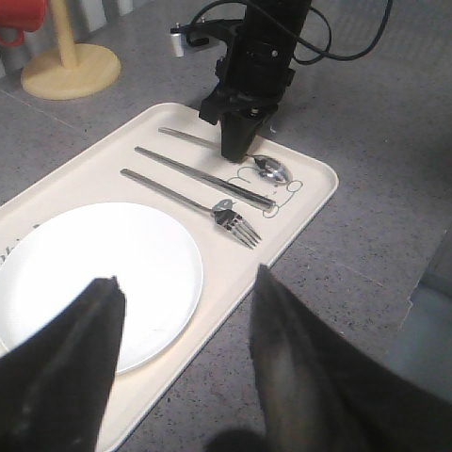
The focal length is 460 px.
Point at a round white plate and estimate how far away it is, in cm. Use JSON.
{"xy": [131, 242], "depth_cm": 45.1}
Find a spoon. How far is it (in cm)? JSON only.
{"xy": [273, 169], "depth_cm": 51.4}
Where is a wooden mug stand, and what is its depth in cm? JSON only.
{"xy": [70, 71], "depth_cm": 69.1}
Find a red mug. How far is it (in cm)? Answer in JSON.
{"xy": [20, 14], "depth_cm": 57.8}
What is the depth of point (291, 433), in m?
0.09
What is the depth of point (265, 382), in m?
0.11
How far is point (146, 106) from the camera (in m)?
0.63
